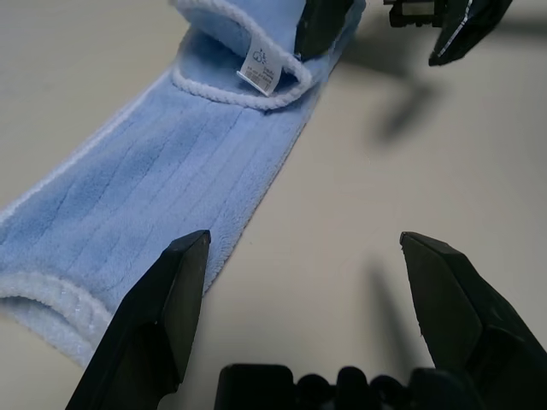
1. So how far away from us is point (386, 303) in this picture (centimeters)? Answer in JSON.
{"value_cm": 13.1}
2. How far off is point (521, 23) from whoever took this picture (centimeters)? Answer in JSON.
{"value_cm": 26.2}
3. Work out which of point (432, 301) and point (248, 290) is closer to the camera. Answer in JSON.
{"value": "point (432, 301)"}
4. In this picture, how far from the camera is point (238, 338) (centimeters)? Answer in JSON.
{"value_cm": 12.4}
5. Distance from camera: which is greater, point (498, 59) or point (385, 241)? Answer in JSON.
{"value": "point (498, 59)"}
